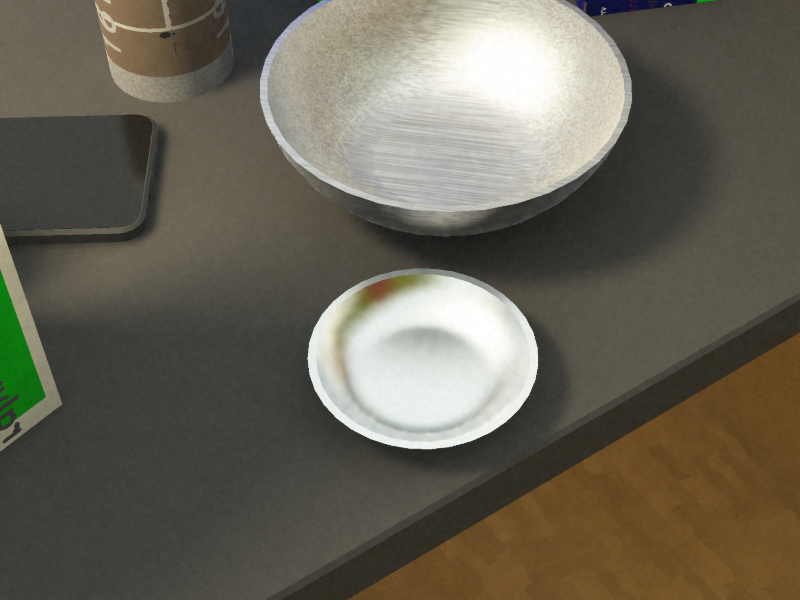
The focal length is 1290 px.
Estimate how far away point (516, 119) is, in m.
0.581
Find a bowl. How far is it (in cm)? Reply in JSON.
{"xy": [445, 108], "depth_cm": 58.7}
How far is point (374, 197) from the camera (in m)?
0.488
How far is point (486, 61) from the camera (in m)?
0.591
